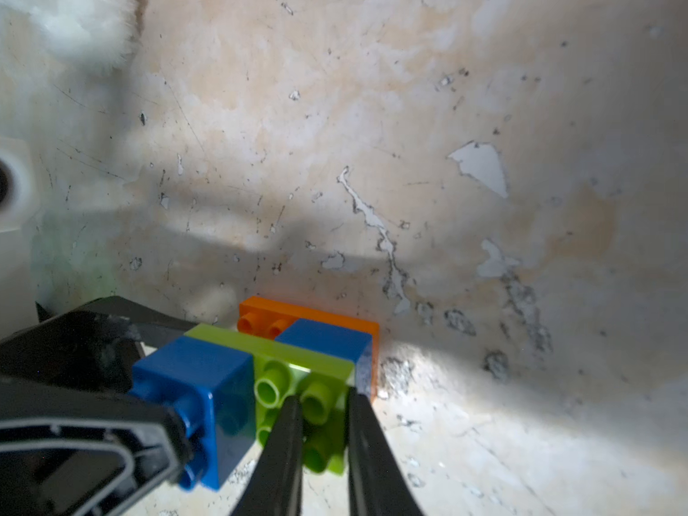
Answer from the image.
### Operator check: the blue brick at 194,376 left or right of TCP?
Left

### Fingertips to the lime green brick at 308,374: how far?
16 mm

